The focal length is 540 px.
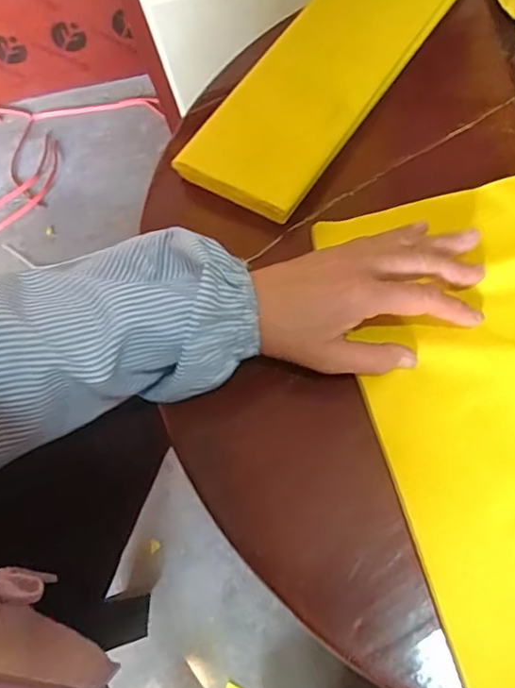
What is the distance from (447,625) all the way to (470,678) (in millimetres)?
27

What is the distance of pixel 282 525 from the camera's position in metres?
0.522

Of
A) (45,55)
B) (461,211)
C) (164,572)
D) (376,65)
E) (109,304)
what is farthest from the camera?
(45,55)

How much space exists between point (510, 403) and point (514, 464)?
0.040 meters

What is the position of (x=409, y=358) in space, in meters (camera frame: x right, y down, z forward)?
(0.105, 0.010, 0.369)

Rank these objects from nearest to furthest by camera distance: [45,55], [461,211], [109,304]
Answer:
1. [109,304]
2. [461,211]
3. [45,55]

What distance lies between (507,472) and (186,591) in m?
0.608

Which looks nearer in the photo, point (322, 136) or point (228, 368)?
point (228, 368)

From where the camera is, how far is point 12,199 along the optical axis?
3.901 ft

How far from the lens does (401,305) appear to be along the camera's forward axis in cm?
35.2

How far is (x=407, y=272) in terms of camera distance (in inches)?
14.21

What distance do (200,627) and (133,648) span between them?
0.318 feet

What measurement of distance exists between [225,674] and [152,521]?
244 mm

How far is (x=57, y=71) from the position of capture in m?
1.264

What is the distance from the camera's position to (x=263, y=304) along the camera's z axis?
36.0 centimetres

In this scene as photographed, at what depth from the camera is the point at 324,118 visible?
462mm

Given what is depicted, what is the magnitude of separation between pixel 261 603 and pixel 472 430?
574 mm

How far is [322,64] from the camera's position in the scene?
0.481 meters

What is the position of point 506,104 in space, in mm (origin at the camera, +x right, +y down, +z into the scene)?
(226, -217, 477)

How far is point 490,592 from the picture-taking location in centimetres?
32.1

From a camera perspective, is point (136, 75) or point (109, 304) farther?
point (136, 75)

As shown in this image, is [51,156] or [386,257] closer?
[386,257]

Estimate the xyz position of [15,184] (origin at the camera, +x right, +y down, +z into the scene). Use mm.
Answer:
(-545, -361, 1238)
